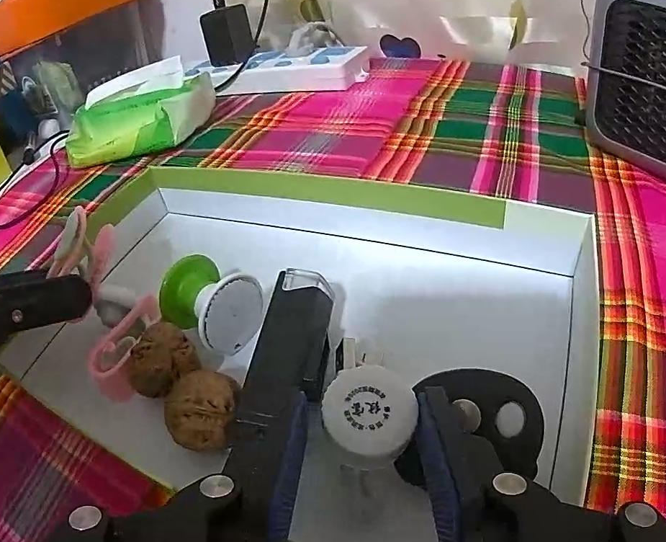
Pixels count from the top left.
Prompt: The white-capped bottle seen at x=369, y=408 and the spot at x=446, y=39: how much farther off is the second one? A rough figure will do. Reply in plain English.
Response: About 313 mm further away.

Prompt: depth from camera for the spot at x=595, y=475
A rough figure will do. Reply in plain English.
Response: Roughly 117 mm.

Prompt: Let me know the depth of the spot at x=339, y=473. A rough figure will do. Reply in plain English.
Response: Its depth is about 137 mm.

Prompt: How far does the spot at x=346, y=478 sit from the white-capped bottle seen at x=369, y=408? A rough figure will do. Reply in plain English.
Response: Best guess: 37 mm.

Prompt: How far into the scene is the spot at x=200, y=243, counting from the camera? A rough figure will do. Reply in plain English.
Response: It's about 243 mm away.

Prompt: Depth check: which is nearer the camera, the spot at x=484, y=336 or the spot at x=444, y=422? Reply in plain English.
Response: Closer: the spot at x=444, y=422

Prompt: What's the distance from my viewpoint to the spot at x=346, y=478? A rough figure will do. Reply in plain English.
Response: Depth: 135 mm.

